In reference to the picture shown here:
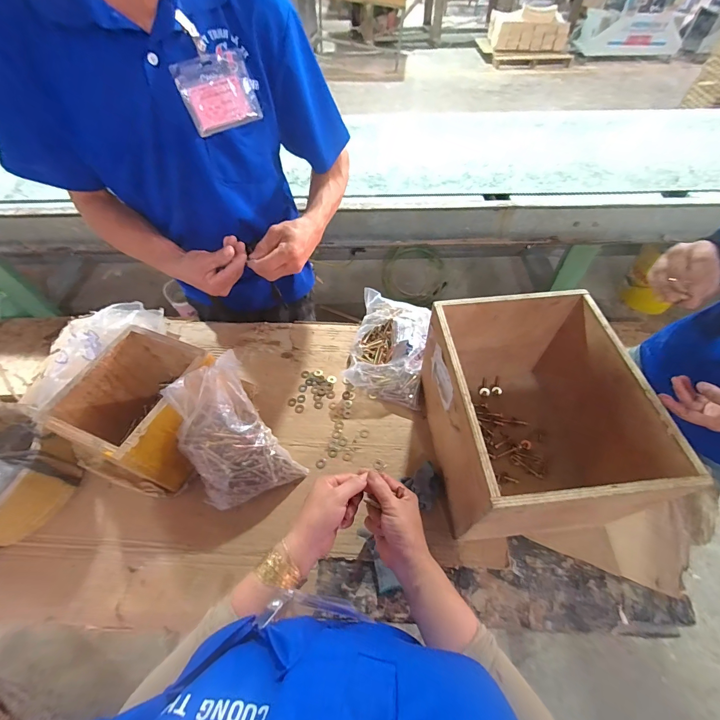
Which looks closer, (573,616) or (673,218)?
(573,616)

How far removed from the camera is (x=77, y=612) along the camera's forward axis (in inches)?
22.10

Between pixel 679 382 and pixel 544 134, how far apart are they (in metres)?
2.060

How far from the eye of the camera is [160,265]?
641mm

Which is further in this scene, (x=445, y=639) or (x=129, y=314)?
(x=129, y=314)

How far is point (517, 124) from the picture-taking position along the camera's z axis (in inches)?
83.77

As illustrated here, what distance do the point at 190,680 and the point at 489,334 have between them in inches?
23.82

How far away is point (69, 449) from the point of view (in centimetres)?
64.2

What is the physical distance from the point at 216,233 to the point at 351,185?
98.1 cm

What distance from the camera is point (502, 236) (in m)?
1.537

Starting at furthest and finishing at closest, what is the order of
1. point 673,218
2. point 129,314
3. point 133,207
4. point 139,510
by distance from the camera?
point 673,218
point 129,314
point 133,207
point 139,510

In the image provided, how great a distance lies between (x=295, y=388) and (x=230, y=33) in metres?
0.599

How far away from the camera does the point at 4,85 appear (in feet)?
1.766

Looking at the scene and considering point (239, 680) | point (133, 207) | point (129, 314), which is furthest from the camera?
point (129, 314)

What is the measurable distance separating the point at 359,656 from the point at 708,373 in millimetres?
733

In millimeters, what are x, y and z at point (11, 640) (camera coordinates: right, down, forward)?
(-1206, 970, 1228)

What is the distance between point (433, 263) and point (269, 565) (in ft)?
6.400

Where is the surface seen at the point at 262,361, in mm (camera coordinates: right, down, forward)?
(-232, 4, 828)

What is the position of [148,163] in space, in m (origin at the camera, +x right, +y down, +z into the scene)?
(-0.357, -0.333, 0.598)

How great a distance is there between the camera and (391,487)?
1.499ft

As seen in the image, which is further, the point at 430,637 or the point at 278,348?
the point at 278,348

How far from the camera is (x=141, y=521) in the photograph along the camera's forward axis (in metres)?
0.624

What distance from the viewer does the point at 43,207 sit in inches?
63.50
